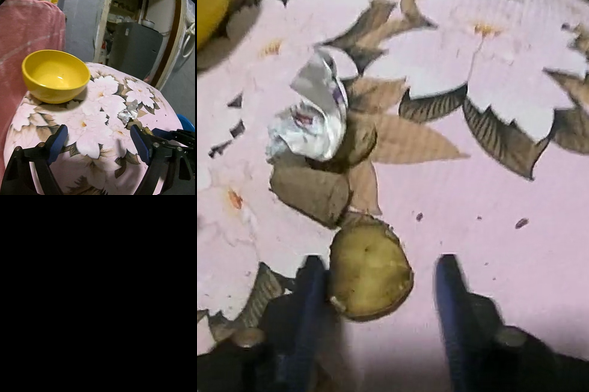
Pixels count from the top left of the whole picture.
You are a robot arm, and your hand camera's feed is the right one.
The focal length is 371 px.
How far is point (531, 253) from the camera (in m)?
0.122
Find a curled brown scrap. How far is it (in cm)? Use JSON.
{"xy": [312, 188], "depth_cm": 13.8}
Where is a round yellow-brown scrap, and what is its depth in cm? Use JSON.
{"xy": [372, 281], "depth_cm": 11.8}
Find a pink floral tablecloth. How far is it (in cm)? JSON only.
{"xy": [564, 245], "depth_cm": 12.0}
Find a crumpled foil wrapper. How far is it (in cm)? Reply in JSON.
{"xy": [312, 119], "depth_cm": 15.2}
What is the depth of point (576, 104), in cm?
14.6
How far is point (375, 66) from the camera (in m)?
0.180
